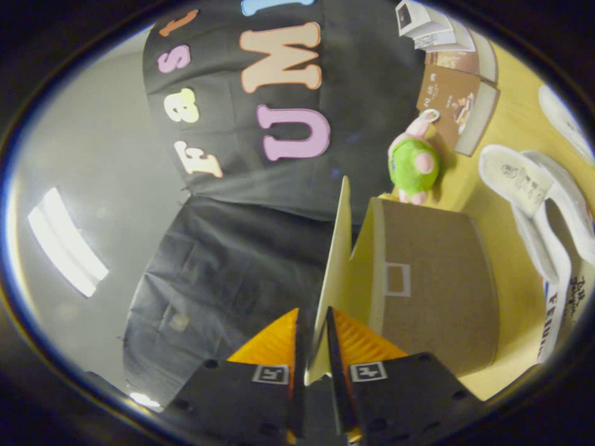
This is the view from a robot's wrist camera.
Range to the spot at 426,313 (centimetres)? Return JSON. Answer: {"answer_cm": 13.6}
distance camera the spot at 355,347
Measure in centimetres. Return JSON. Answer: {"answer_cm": 8.0}
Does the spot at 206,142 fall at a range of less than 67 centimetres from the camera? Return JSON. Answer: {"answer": false}
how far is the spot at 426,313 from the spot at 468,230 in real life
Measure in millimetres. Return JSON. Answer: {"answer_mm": 156}
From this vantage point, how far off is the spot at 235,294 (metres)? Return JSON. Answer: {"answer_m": 0.841}
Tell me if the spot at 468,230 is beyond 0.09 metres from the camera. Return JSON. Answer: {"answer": true}
